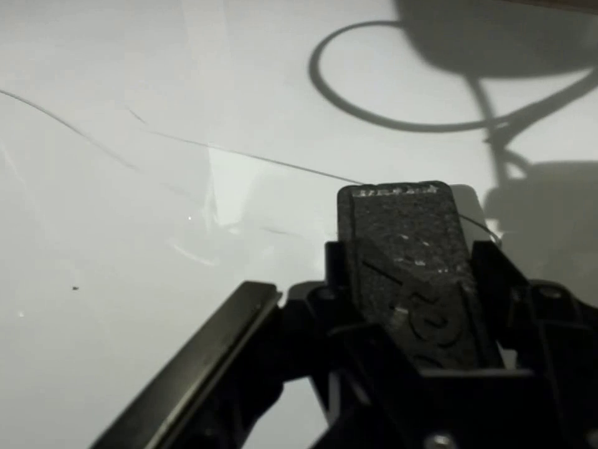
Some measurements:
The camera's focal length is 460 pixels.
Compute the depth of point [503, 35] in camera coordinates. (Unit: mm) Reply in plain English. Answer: Point [503, 35] appears at a camera distance of 381 mm.
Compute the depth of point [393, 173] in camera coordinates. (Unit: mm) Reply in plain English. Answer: Point [393, 173] appears at a camera distance of 261 mm.
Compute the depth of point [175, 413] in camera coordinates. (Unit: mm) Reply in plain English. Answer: Point [175, 413] appears at a camera distance of 84 mm.
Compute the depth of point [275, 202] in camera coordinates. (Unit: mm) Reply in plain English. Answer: Point [275, 202] appears at a camera distance of 246 mm.
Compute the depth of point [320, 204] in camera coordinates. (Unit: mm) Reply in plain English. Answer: Point [320, 204] appears at a camera distance of 244 mm.
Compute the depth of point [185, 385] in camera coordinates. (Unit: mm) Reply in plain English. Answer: Point [185, 385] appears at a camera distance of 91 mm.
